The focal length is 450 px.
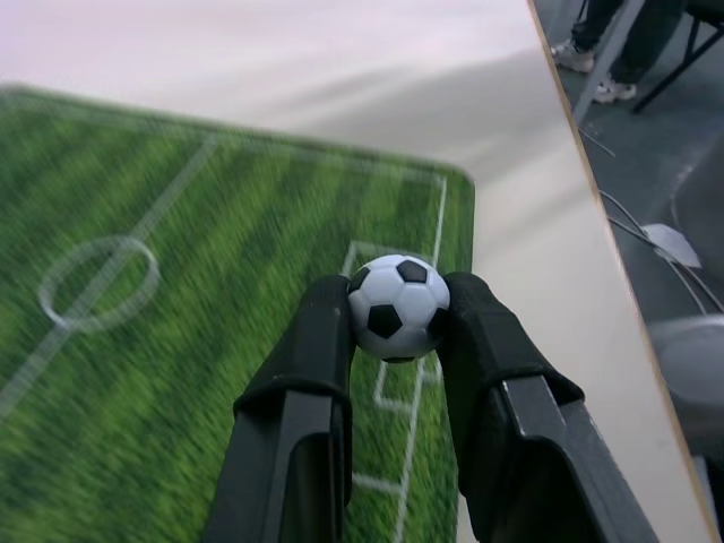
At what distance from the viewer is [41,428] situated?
125 millimetres

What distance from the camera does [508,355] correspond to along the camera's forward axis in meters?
0.068

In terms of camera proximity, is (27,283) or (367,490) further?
(27,283)

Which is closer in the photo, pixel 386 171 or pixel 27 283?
pixel 27 283

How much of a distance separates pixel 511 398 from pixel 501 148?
0.626 feet

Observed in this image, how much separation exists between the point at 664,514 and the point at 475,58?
0.280m

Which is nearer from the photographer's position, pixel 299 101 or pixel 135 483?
pixel 135 483

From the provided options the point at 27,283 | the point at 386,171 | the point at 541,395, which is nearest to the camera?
the point at 541,395

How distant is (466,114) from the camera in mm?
249

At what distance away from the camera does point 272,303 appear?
156 millimetres

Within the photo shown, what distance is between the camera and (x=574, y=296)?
0.164m

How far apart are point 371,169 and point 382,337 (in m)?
0.136

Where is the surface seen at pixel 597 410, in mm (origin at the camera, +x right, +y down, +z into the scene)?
(72, 42, 135)

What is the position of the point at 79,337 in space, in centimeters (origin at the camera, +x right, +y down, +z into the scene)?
(-9.3, 2.1, 14.6)

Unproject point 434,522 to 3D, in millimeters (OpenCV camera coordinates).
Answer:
(18, 63, 112)

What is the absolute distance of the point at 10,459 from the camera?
12.0 centimetres

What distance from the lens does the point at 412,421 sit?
129mm

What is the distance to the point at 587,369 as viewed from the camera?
14.4 centimetres

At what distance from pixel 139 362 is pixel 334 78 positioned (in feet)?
0.680

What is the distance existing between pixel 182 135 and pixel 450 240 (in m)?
0.147

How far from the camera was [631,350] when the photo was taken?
150 mm

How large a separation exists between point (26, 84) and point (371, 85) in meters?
0.207

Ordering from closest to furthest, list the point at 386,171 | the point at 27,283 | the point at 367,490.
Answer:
the point at 367,490 < the point at 27,283 < the point at 386,171
